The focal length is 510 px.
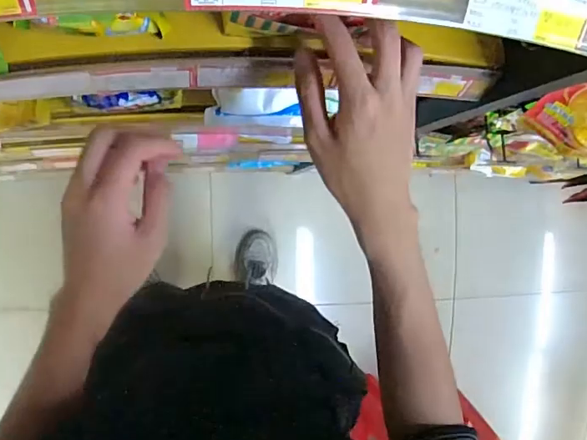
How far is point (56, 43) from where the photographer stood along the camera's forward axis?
381 millimetres

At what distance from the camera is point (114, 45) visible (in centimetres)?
38.2

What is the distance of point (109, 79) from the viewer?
0.40 meters

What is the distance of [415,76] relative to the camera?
363 mm

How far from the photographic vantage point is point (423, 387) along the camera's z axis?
409 mm

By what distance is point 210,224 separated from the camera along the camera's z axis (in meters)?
1.48

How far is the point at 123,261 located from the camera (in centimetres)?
34.3

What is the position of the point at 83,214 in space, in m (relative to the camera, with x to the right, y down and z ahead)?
(-0.144, -0.005, 0.334)

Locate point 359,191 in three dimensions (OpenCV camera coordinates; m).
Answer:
(0.049, -0.021, 0.370)

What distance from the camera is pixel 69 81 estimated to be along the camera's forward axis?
15.45 inches

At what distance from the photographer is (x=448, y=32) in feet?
1.44

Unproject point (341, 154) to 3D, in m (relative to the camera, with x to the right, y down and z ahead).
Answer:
(0.035, -0.045, 0.361)
